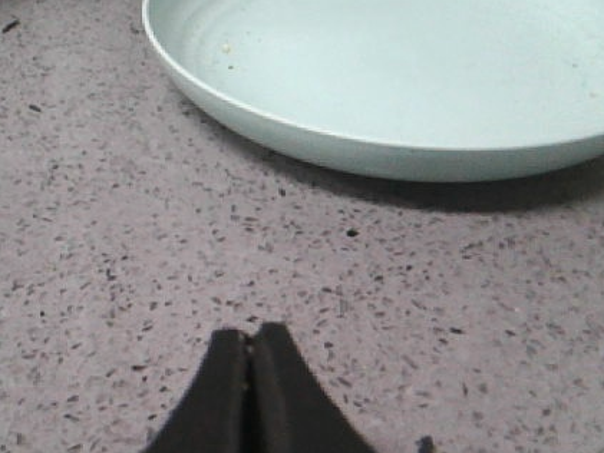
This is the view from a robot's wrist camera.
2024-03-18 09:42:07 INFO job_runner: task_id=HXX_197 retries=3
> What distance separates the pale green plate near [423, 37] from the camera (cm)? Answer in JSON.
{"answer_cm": 29.4}
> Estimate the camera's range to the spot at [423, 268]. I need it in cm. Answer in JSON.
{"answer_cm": 19.6}
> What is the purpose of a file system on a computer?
A file system organises how data is stored and retrieved on a storage device.
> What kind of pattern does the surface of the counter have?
It is covered with small dark speckles.
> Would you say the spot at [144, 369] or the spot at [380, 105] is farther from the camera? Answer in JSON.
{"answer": "spot at [380, 105]"}
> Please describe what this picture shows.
The picture shows part of a pale, shallow, rounded dish resting on a speckled surface, with dark gripper fingers visible at the bottom edge.
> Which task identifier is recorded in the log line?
HXX_197
